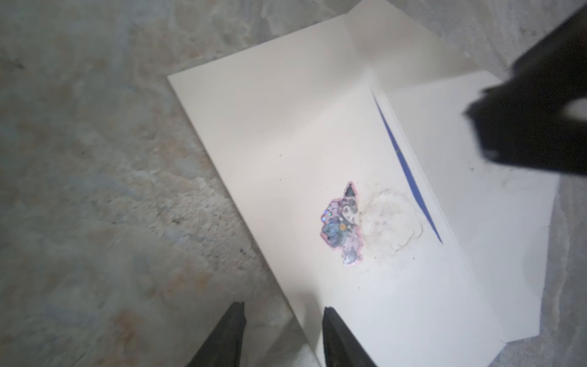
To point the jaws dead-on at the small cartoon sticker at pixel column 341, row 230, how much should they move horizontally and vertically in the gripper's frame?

Right 33 mm, up 22 mm

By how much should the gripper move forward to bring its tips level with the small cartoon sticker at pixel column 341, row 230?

~30 mm

